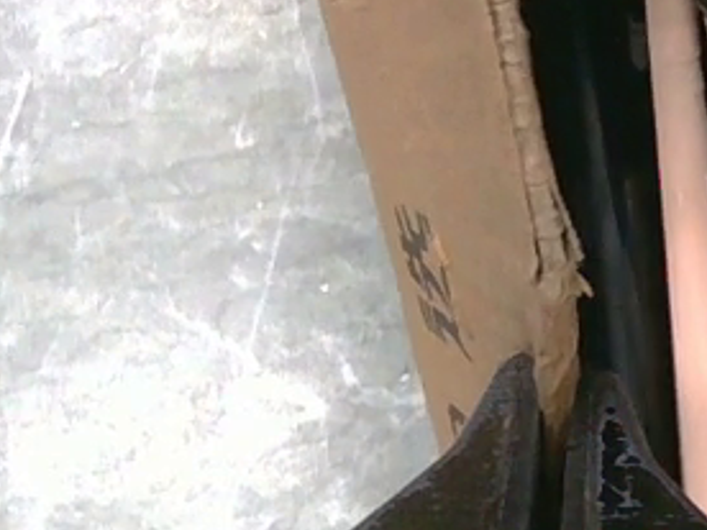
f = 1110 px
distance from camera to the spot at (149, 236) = 282 mm
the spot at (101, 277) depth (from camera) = 284 mm
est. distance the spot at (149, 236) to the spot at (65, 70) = 42 mm
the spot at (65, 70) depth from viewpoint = 274 mm
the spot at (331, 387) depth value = 289 mm
